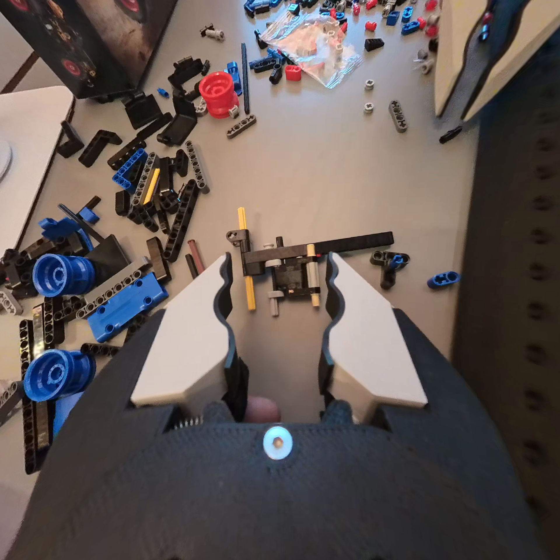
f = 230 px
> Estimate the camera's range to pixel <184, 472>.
4.5 cm
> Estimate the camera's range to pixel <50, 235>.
19.1 cm
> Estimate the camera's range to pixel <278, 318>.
15.7 cm
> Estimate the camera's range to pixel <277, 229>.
17.7 cm
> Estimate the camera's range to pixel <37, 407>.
15.5 cm
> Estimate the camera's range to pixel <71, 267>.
16.7 cm
